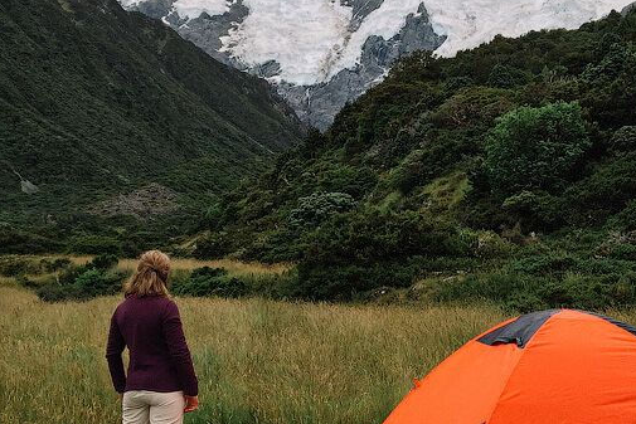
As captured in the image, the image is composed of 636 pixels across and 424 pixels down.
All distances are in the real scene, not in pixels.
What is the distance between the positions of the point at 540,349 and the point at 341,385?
279cm

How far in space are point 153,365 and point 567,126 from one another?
2142 centimetres

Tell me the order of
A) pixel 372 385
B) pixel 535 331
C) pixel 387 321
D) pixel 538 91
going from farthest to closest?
1. pixel 538 91
2. pixel 387 321
3. pixel 372 385
4. pixel 535 331

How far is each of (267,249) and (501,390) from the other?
2511 centimetres

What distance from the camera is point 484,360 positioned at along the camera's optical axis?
4561mm

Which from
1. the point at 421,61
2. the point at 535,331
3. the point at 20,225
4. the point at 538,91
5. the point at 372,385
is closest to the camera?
the point at 535,331

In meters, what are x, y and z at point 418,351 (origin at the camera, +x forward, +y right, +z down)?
(8.21, 1.31, 1.81)

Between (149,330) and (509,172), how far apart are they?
2055cm

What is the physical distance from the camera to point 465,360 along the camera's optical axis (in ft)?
15.8

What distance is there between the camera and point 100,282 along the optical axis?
2523 centimetres

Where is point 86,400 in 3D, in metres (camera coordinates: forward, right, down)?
(6.22, -2.22, 1.82)

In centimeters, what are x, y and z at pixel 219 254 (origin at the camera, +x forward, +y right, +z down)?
(3271, -494, 220)

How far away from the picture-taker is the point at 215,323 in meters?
11.6

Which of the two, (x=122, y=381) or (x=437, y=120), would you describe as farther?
(x=437, y=120)

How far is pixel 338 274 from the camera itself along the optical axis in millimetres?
17447

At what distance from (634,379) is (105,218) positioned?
8027 cm

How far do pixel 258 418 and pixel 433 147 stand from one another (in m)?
25.2

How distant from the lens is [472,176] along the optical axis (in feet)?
82.3

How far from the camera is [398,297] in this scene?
15873 millimetres

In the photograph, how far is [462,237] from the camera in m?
19.2

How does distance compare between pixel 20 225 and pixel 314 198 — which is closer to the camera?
pixel 314 198

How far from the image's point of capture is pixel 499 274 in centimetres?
1525

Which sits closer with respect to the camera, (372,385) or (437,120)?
(372,385)
